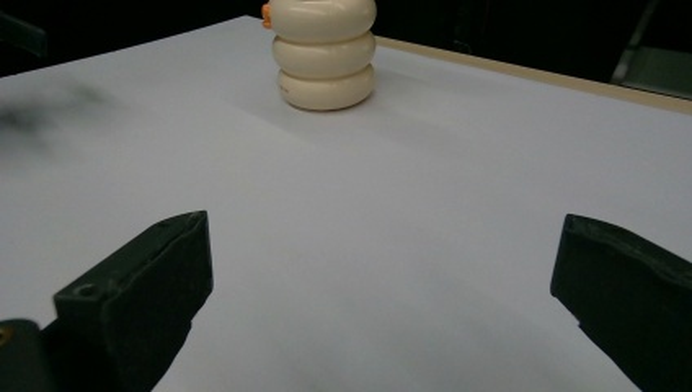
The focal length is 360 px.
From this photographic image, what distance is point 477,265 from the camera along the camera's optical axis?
203mm

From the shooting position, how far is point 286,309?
0.616 ft

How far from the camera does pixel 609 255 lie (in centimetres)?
7.4

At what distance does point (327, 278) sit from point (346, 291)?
0.048ft

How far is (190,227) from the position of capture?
7.8 cm

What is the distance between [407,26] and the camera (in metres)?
1.526

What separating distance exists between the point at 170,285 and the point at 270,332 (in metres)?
0.120

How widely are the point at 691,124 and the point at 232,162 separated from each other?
15.62 inches

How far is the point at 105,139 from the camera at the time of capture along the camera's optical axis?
0.338 metres

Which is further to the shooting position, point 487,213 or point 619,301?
point 487,213

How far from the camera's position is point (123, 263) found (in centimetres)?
6.3

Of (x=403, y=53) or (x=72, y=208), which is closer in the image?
(x=72, y=208)

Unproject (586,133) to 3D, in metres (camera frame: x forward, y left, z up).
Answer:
(0.304, -0.208, 0.054)

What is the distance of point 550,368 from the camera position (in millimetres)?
157

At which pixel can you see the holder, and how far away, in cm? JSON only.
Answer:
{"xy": [325, 57], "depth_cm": 31.8}

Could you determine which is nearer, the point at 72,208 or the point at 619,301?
the point at 619,301

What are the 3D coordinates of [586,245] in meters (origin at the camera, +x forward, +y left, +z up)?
(0.080, -0.055, -0.011)

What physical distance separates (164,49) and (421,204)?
50.8cm
